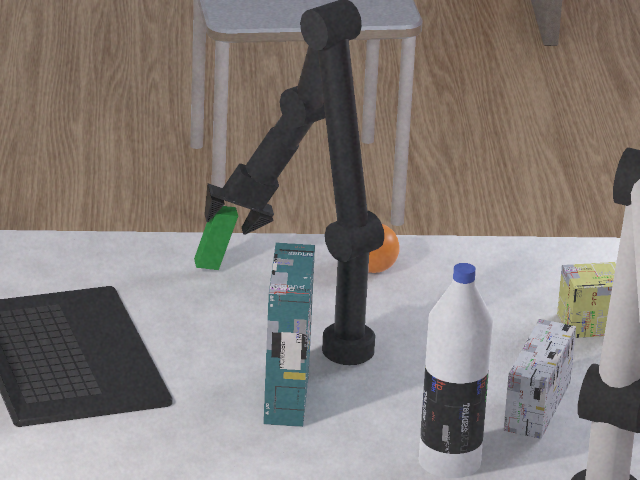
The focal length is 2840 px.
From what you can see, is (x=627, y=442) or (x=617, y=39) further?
(x=617, y=39)

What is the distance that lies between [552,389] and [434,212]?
195.6 centimetres

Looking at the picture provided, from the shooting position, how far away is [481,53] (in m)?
6.71

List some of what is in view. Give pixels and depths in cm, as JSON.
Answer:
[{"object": "box", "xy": [586, 297], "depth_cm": 427.7}]

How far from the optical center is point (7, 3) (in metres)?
6.84

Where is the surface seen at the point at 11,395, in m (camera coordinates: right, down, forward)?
(-0.443, 0.223, 4.075)

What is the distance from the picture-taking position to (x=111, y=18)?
6.79 m

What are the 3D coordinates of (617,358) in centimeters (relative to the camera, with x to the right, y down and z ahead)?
(39.6, 15.8, 378.2)

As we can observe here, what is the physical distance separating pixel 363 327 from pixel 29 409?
1.699 ft

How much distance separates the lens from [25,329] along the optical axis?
166.78 inches

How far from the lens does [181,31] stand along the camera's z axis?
22.127 feet

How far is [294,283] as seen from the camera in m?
3.98

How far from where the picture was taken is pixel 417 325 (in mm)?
4322

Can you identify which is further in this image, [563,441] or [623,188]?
[563,441]

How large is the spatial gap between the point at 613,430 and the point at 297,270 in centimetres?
51.5

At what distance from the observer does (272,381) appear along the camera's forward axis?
4023 mm

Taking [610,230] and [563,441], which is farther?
[610,230]

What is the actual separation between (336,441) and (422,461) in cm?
13.3
